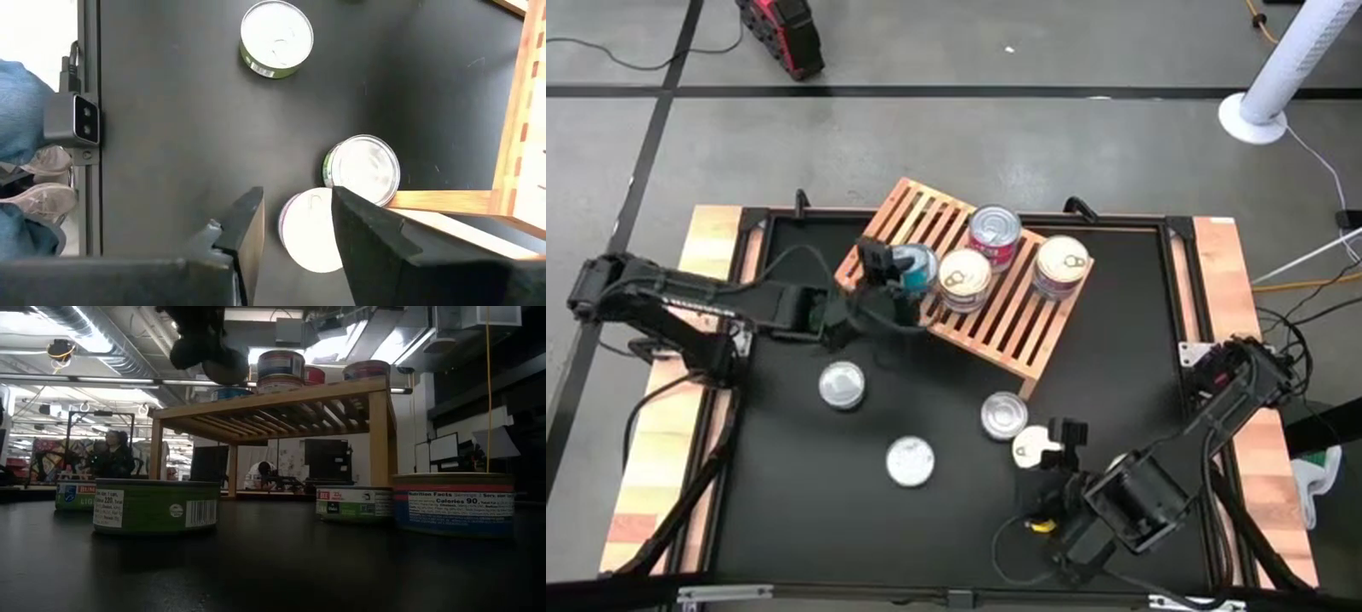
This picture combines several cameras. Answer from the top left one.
Horizontal and vertical move so the jaws point at the white-lidded can at (309, 231), in meters?
Answer: 0.028 m right, then 0.118 m down.
Along the gripper's forward direction, how far do the fingertips have left to the white-lidded can at (309, 231), in meters?
Answer: 0.138 m.
